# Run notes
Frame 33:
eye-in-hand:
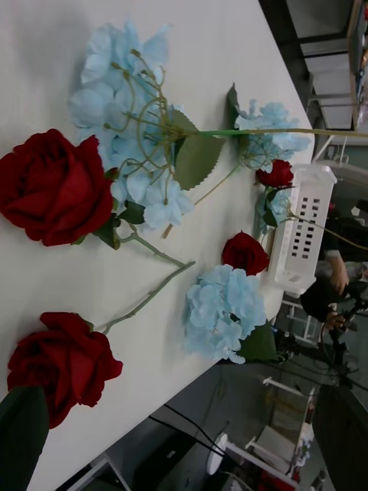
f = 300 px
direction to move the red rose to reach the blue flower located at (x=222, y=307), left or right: right
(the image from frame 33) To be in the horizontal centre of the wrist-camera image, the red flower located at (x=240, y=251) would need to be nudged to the left.
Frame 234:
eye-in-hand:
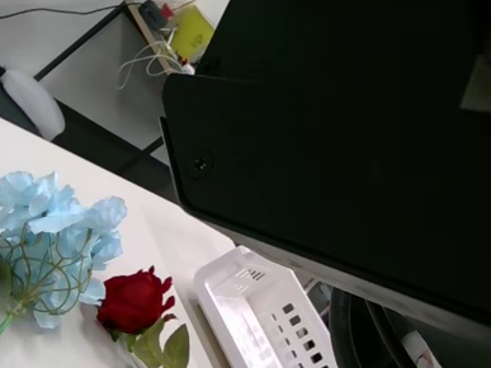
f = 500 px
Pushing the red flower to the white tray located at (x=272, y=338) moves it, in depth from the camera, farther
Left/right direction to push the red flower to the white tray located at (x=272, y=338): right.
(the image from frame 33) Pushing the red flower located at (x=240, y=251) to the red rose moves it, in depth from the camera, closer
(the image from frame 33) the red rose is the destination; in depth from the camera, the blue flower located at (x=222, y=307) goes closer
